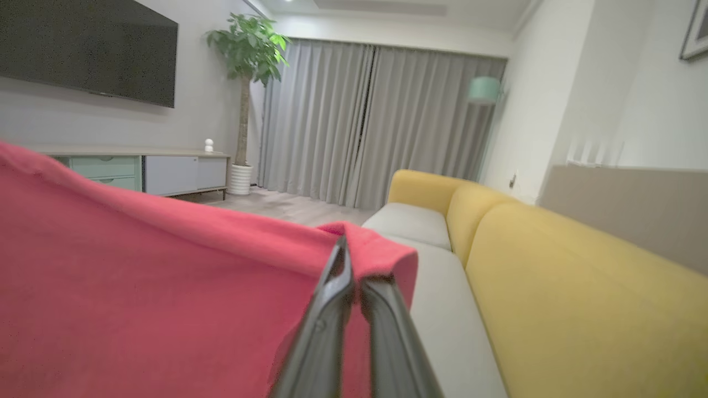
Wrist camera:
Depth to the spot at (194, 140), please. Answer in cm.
Roughly 278.6cm from the viewpoint.
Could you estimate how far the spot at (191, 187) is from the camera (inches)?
Around 96.8in.
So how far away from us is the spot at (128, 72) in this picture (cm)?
About 194.6cm.
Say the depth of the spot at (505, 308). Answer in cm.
Looks like 77.4cm.
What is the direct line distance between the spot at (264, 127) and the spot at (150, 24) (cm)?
Approximately 184.1cm.
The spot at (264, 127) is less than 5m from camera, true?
yes
